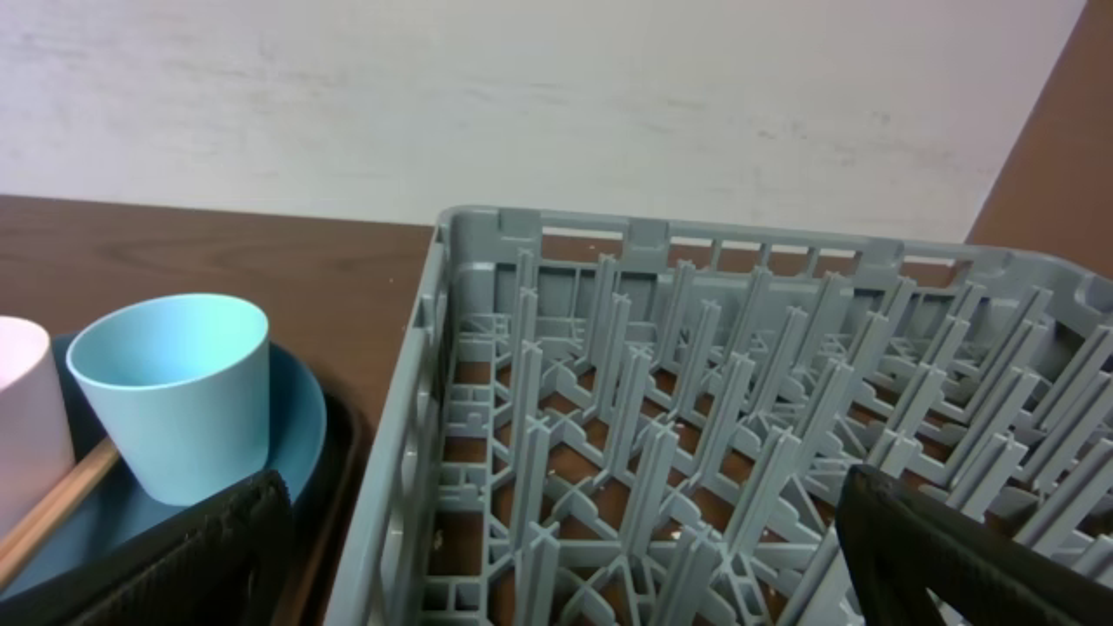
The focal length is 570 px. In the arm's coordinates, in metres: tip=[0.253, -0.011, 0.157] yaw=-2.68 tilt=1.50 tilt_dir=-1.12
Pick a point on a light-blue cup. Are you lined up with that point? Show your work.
Light-blue cup: at (167, 362)
Spot straight below the gripper: below the picture
Offset right in the picture ≈ -0.183 m
Offset up in the picture ≈ 0.164 m
Picture right, in the arm's axes = (cos(yaw), sin(yaw)) = (cos(-2.68), sin(-2.68)) = (-0.895, -0.445)
Picture up, in the arm's axes = (-sin(yaw), cos(yaw)) = (0.445, -0.895)
Move = offset right × picture right + offset up × picture up = -0.183 × (-0.895, -0.445) + 0.164 × (0.445, -0.895) = (0.237, -0.065) m
Goal = tip + move = (0.253, -0.011) + (0.237, -0.065) = (0.490, -0.076) m
Length of the move = √(0.237² + (-0.065)²) = 0.246 m
Lined up (within 0.02 m)? 0.246 ≥ 0.02, so no
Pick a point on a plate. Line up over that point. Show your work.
Plate: at (117, 512)
Spot straight below the gripper: below the picture
Offset right in the picture ≈ -0.193 m
Offset up in the picture ≈ 0.119 m
Picture right, in the arm's axes = (cos(yaw), sin(yaw)) = (cos(-2.68), sin(-2.68)) = (-0.895, -0.445)
Picture up, in the arm's axes = (-sin(yaw), cos(yaw)) = (0.445, -0.895)
Move = offset right × picture right + offset up × picture up = -0.193 × (-0.895, -0.445) + 0.119 × (0.445, -0.895) = (0.226, -0.021) m
Goal = tip + move = (0.253, -0.011) + (0.226, -0.021) = (0.479, -0.032) m
Length of the move = √(0.226² + (-0.021)²) = 0.227 m
Lined up to begin with (within 0.02 m)? 0.227 ≥ 0.02, so no
